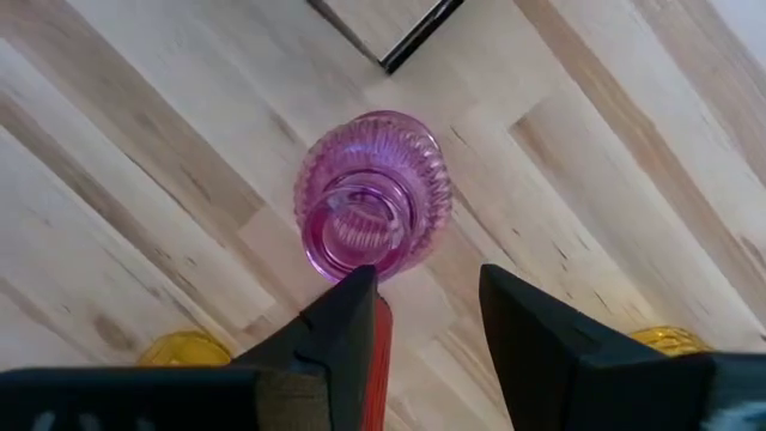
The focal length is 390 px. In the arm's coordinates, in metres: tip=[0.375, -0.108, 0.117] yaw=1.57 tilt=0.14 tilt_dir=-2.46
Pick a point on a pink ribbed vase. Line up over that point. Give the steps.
Pink ribbed vase: pixel (374, 196)
Where the gripper would land: (429, 254)
Error right in the image ≈ -0.018 m
Error up in the image ≈ 0.020 m
Image right, in the arm's axes = (cos(yaw), sin(yaw)) = (cos(1.57), sin(1.57)) = (0.001, 1.000)
Image up, in the arm's axes = (-sin(yaw), cos(yaw)) = (-1.000, 0.001)
Move = error right * image right + error up * image up = -0.018 * (0.001, 1.000) + 0.020 * (-1.000, 0.001) = (-0.020, -0.018) m
New position = tip + move = (0.375, -0.108) + (-0.020, -0.018) = (0.355, -0.126) m
Length of the move = sqrt((-0.020)^2 + (-0.018)^2) = 0.027 m
Lined up to begin with (within 0.02 m)? 0.027 >= 0.02, so no
